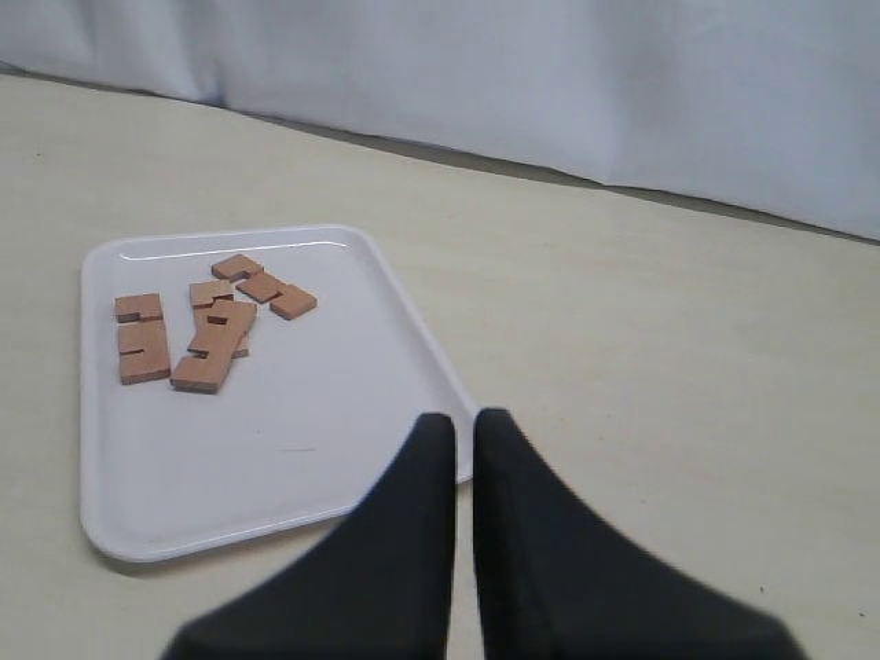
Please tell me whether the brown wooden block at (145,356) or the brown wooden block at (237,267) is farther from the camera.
The brown wooden block at (237,267).
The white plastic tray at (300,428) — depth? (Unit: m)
0.361 meters.
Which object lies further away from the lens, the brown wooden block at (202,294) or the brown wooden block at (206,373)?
The brown wooden block at (202,294).
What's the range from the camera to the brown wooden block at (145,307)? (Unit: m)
0.419 meters.
